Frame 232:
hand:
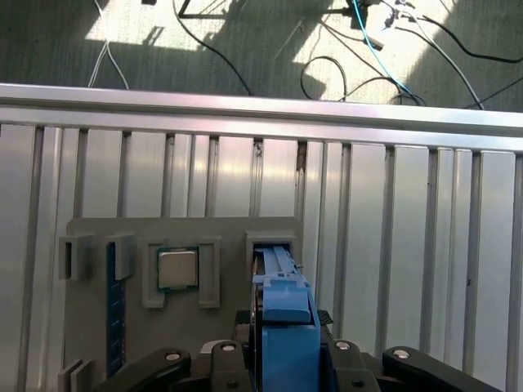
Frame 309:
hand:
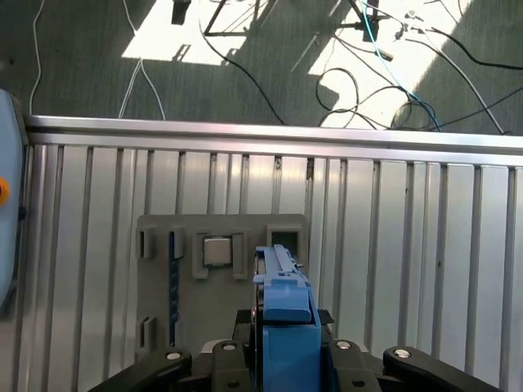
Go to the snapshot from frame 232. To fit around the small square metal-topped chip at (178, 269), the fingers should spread thirty-two millimetres.
